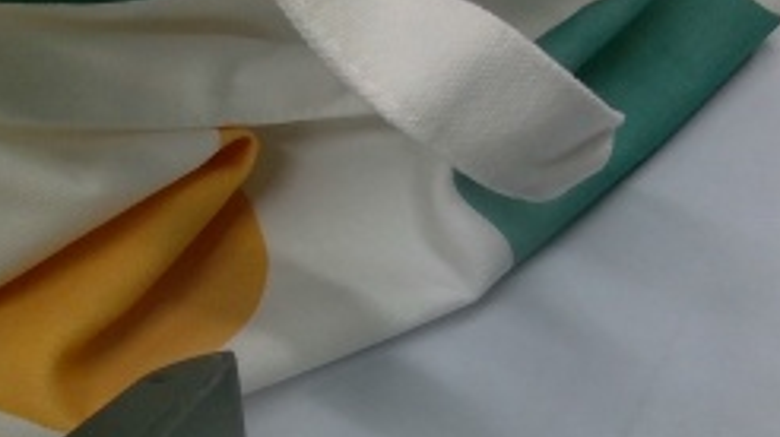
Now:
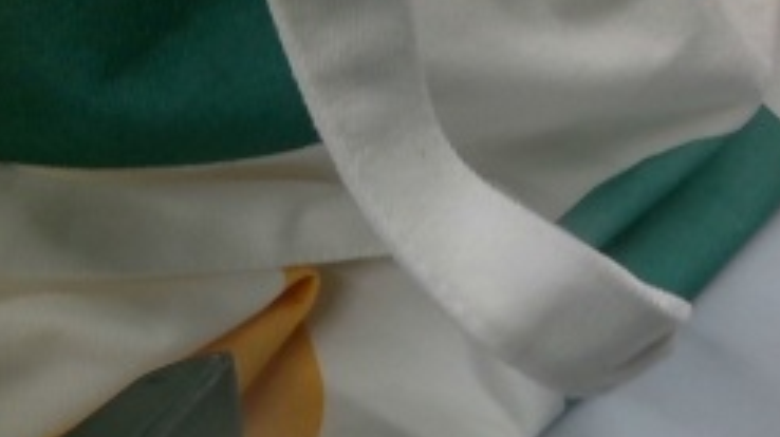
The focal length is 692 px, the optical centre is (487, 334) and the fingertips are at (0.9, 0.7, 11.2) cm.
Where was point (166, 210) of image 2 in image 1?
[87, 56]
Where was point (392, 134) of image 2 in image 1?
out of view
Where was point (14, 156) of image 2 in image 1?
out of view
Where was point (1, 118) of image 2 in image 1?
out of view
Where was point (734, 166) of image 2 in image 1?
[682, 25]
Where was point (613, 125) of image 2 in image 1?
out of view
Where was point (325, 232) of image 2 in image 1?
[261, 92]
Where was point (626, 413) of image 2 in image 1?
[576, 269]
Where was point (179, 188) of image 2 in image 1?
[99, 35]
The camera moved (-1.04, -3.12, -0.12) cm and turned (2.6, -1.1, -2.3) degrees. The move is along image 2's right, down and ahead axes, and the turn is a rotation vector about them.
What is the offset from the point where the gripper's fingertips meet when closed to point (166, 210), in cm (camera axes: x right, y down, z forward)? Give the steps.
In image 1: (87, 56)
Lens distortion: small
Without the rotation = (87, 56) rotated by (-2.6, 1.1, 2.3) degrees = (122, 80)
Disparity in y = 80 - 210 = -130 px
Pixels from centre = 80 - 334 = -254 px
Depth = (focal length * move down - pixels from centre * move ahead) / disparity = (692 * (-3.12) - (-254) * (-0.12)) / (-130) = (-2159.04 - 30.48) / (-130) = -2189.52 / (-130) = 16.8 cm
Right of the camera = (x - centre x) * depth / focal length = (166 - 487) * 16.8 / 692 = -7.8 cm
Down from the camera = (y - centre y) * depth / focal length = (210 - 334) * 16.8 / 692 = -3.0 cm
From the fingertips = (right, down, depth) - fingertips = (-7.8, -3.0, 16.8) - (0.9, 0.7, 11.2) = (-8.7, -3.7, 5.6) cm
Between the fingers? no
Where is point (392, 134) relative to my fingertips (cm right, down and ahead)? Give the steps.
In image 1: out of view, so can't triangulate
Depth: about 11.0 cm
Right of the camera = (x - centre x) * depth / focal length = (392 - 487) * 11.0 / 692 = -1.5 cm
Down from the camera = (y - centre y) * depth / focal length = (134 - 334) * 11.0 / 692 = -3.2 cm
From the fingertips = (right, down, depth) - fingertips = (-1.5, -3.2, 11.0) - (0.9, 0.7, 11.2) = (-2.4, -3.9, -0.2) cm
Between the fingers? no
